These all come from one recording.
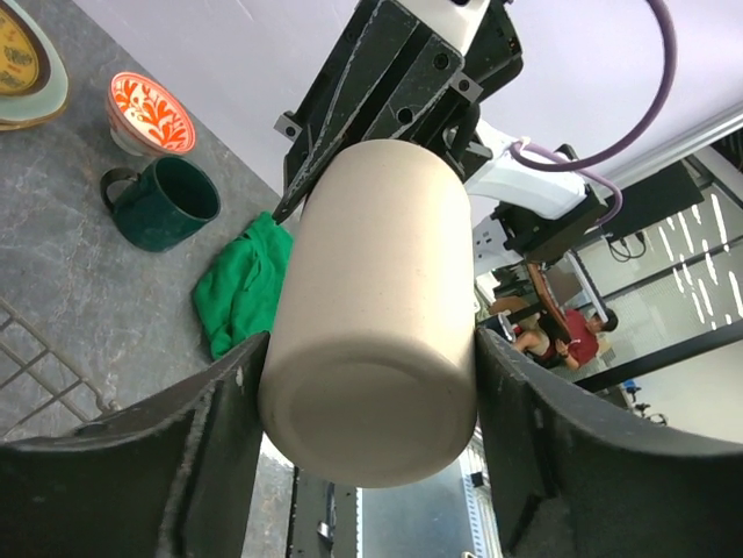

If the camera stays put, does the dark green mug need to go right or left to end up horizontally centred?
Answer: Right
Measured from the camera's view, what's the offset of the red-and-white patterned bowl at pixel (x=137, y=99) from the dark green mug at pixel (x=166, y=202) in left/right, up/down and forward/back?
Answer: Left by 92 millimeters, up by 155 millimeters, forward by 113 millimeters
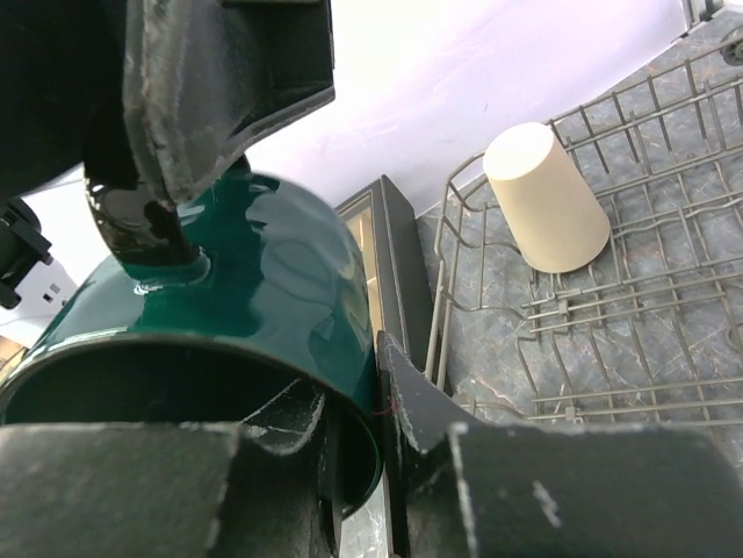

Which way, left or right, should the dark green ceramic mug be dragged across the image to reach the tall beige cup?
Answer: Right
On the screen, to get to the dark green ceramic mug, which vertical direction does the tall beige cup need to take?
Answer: Down
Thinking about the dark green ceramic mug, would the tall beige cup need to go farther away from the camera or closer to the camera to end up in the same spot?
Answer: Closer
